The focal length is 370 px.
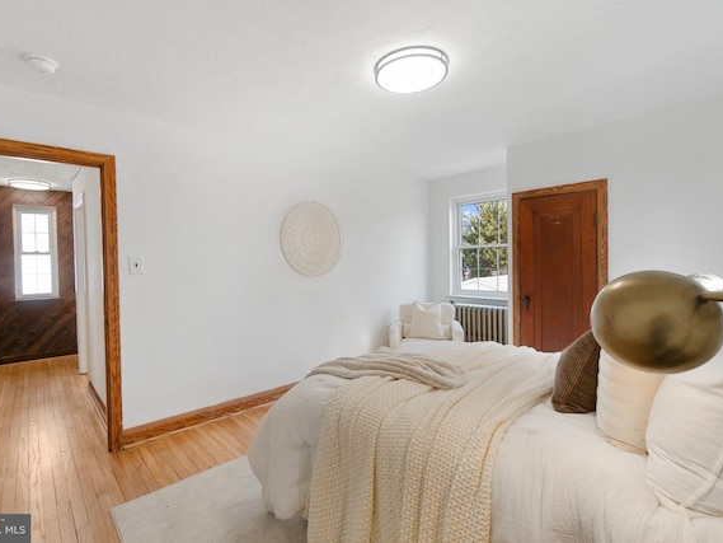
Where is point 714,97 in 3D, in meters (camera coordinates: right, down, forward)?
(2.43, -1.20, 2.65)

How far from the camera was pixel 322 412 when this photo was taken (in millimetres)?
1613

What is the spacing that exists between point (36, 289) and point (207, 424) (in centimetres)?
394

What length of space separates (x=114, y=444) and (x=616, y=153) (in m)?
4.38

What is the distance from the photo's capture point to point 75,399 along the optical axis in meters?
3.49

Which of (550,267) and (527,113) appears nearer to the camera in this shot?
(527,113)

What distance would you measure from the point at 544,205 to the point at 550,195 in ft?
0.34

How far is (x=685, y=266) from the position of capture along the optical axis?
280cm

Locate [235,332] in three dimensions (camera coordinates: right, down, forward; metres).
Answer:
(-1.10, 0.53, 3.21)

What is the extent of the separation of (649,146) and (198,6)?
3209 millimetres

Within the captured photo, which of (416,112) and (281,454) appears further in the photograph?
(416,112)

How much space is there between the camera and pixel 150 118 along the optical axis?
270 centimetres

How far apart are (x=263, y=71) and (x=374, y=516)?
2.26m

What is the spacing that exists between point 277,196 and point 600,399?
2925 mm

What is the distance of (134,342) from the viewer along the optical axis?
105 inches

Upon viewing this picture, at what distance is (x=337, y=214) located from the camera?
13.1ft

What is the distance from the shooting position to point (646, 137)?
294 centimetres

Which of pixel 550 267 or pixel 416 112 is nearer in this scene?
pixel 416 112

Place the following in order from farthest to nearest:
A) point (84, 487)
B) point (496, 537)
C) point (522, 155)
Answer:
point (522, 155), point (84, 487), point (496, 537)

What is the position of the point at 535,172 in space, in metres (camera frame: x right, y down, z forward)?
(1.62, -0.93, 3.53)

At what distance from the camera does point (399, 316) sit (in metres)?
4.59

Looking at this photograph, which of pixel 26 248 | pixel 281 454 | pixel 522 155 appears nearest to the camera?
pixel 281 454

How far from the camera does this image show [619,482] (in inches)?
41.1
